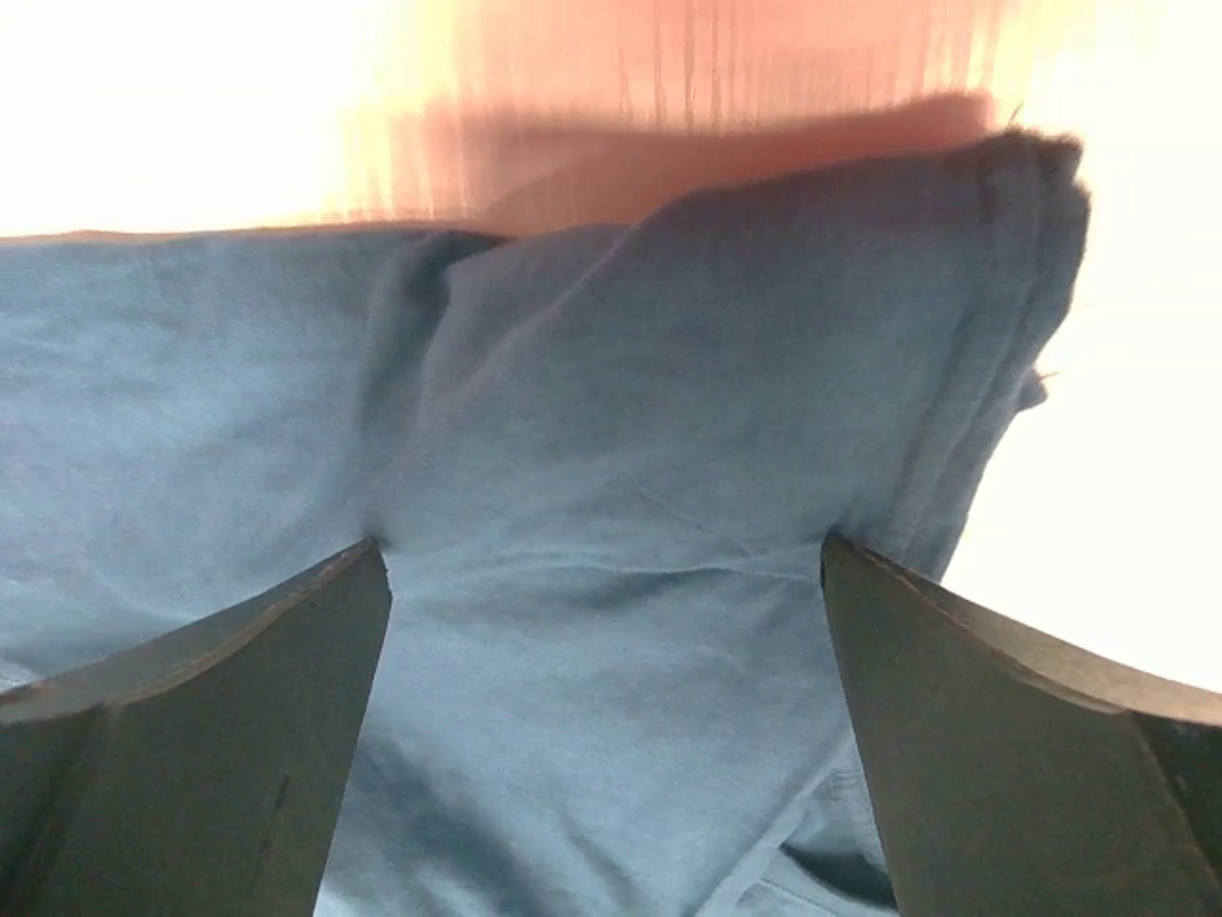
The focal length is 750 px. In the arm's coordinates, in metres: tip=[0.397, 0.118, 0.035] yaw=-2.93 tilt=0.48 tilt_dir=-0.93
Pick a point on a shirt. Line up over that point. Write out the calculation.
Shirt: at (631, 574)
Going straight down, the gripper lands at: (606, 556)
Error right in the picture ≈ 0.003 m
Error up in the picture ≈ -0.009 m
Picture right, in the arm's axes = (cos(yaw), sin(yaw)) = (cos(-2.93), sin(-2.93)) = (-0.978, -0.210)
Picture up, in the arm's axes = (-sin(yaw), cos(yaw)) = (0.210, -0.978)
Move = error right × picture right + error up × picture up = 0.003 × (-0.978, -0.210) + (-0.009) × (0.210, -0.978) = (-0.005, 0.008) m
Goal = tip + move = (0.397, 0.118) + (-0.005, 0.008) = (0.392, 0.126) m
Distance to move = √((-0.005)² + 0.008²) = 0.009 m
Already lined up (within 0.02 m)? 0.009 < 0.02, so yes
